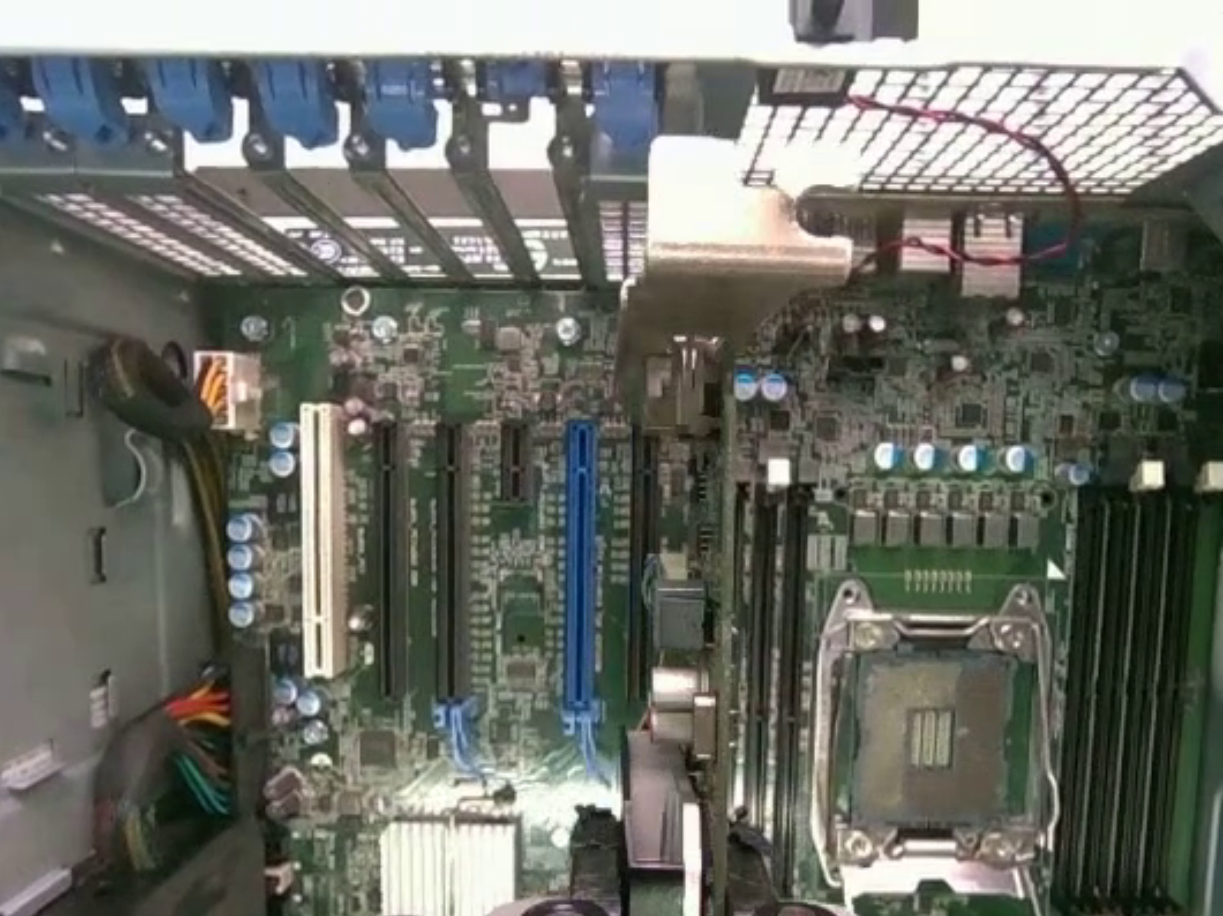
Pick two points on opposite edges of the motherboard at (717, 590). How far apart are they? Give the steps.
Real size ≈ 31.5 cm
Edge pixels: (232, 567), (1207, 615)
Size in the image = √((1207 - 232)² + (615 - 567)²) = 976 px
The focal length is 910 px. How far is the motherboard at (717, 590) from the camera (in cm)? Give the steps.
Depth = focal length × real size / size in the image = 910 × 31.5 / 976 = 29.4 cm
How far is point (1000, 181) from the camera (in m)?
0.235
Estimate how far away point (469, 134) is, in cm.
17.8
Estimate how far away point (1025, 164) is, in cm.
21.9
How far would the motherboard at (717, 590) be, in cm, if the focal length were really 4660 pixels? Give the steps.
Depth = focal length × real size / size in the image = 4660 × 31.5 / 976 = 150.4 cm
